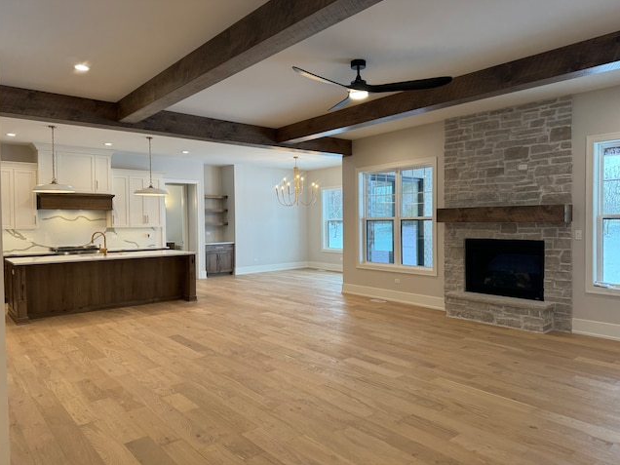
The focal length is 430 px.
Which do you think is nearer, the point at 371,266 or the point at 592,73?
the point at 592,73

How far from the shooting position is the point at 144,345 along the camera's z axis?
472 centimetres

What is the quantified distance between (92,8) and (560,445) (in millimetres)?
4210

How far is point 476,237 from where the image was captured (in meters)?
6.01

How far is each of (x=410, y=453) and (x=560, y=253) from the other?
12.5ft

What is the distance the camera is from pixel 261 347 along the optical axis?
461cm

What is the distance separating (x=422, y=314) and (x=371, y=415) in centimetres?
337

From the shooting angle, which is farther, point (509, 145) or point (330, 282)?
point (330, 282)

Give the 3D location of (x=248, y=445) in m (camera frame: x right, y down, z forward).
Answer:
(-0.38, 1.31, 2.62)

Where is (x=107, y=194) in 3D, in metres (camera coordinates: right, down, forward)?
(-4.08, -0.77, 8.58)

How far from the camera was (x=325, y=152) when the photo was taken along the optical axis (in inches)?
298

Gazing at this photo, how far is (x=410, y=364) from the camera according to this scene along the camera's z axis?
159 inches

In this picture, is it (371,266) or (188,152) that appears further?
(188,152)

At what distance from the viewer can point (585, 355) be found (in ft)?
14.0

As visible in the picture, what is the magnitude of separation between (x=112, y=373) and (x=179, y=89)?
2683 millimetres

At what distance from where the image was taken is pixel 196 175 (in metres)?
10.3

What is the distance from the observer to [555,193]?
5.27 m

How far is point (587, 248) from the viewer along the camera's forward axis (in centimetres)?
504

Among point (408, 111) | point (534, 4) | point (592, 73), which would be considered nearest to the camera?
point (534, 4)

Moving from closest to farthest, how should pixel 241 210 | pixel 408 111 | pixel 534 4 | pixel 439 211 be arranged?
pixel 534 4
pixel 408 111
pixel 439 211
pixel 241 210

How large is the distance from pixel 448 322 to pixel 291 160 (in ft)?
19.2

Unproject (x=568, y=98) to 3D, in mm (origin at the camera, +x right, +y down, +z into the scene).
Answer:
(3109, -1605, 5130)

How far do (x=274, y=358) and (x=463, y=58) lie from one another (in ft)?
11.1
